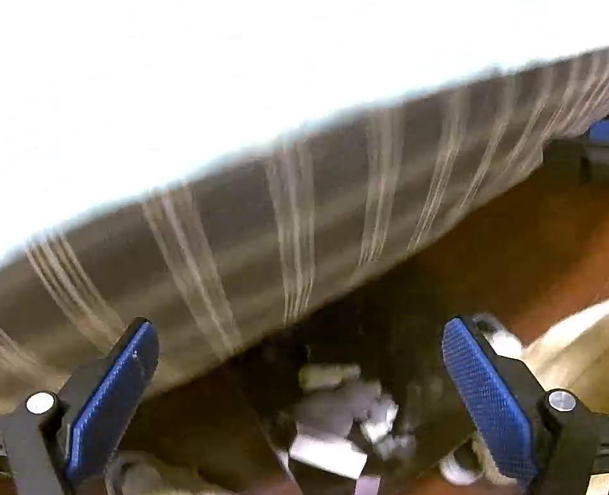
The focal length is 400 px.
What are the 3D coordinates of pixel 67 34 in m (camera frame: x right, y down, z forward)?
(-0.069, -0.060, 0.087)

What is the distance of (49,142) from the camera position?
87mm

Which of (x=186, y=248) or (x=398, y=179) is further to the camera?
(x=398, y=179)

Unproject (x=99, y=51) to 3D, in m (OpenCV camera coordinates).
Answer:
(-0.058, -0.054, 0.090)

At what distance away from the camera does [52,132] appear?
0.09 meters

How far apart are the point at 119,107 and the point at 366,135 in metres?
0.08

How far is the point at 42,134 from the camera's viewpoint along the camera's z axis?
8.7 cm

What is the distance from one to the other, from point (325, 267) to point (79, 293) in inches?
4.62

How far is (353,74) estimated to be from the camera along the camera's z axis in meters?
0.12

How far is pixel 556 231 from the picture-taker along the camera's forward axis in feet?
2.14

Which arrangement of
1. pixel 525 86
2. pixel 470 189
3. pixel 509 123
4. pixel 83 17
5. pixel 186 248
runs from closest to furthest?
pixel 83 17, pixel 186 248, pixel 525 86, pixel 509 123, pixel 470 189

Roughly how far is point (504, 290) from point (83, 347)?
606 millimetres

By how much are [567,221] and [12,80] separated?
84.6cm

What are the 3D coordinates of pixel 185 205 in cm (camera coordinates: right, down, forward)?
(-3.6, -1.2, 11.4)

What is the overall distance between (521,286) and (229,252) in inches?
23.39

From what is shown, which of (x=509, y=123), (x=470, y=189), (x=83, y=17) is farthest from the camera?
(x=470, y=189)

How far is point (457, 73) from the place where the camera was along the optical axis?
0.449ft

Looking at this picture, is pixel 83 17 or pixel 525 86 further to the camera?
pixel 525 86

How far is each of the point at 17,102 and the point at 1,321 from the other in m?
0.07

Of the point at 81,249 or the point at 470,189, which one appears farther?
the point at 470,189

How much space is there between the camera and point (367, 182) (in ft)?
0.52

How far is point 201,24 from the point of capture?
100 millimetres

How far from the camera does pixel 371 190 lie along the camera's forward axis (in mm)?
163
